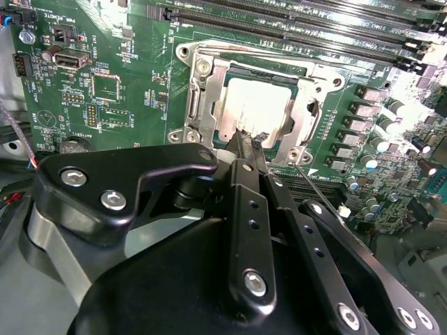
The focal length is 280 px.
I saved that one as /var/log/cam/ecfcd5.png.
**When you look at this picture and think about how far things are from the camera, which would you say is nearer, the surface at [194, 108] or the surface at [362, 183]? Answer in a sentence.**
The surface at [194, 108] is closest.

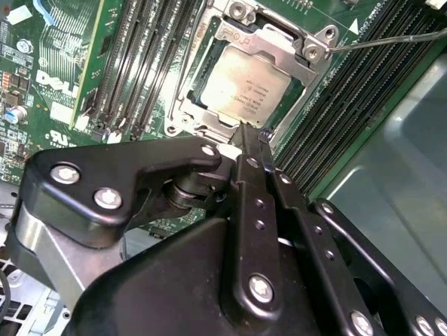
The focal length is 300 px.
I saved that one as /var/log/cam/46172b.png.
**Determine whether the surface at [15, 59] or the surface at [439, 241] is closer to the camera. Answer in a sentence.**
It's the surface at [439, 241].

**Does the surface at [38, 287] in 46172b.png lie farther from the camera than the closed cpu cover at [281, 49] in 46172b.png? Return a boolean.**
True

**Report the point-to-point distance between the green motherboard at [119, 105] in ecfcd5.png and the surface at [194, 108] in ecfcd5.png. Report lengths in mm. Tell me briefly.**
Straight line: 49 mm.

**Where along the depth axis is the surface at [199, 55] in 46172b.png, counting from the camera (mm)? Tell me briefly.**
Roughly 166 mm.

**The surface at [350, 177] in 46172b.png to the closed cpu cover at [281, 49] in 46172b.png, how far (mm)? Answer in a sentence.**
I get 102 mm.

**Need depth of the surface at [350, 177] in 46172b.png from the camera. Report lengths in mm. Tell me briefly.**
Depth: 203 mm.

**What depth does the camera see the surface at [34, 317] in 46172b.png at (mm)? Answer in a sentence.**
Its depth is about 218 mm.

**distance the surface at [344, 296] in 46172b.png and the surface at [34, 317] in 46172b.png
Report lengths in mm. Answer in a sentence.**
It comes to 235 mm.

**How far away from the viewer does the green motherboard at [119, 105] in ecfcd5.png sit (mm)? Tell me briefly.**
Looks like 176 mm.

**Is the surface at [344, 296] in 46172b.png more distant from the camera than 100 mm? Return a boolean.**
False

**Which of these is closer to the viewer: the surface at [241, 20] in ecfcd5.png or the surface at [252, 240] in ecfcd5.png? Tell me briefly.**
Going with the surface at [252, 240] in ecfcd5.png.

